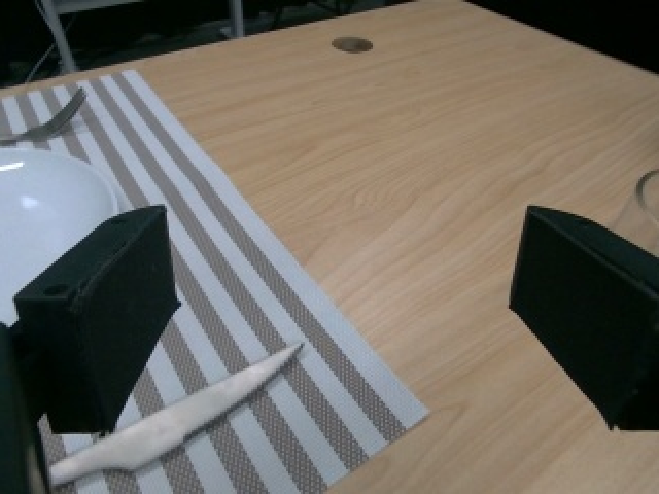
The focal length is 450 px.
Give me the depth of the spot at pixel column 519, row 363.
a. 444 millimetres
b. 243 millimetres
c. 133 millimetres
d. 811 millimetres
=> b. 243 millimetres
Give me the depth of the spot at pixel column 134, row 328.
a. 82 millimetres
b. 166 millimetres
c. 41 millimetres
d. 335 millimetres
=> a. 82 millimetres
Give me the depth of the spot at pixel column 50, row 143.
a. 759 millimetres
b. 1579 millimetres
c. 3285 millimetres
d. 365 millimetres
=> d. 365 millimetres
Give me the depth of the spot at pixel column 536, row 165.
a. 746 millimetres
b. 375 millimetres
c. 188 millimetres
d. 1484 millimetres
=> b. 375 millimetres
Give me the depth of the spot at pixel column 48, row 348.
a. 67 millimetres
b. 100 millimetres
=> a. 67 millimetres
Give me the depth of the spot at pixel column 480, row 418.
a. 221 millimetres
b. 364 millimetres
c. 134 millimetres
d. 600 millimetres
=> a. 221 millimetres
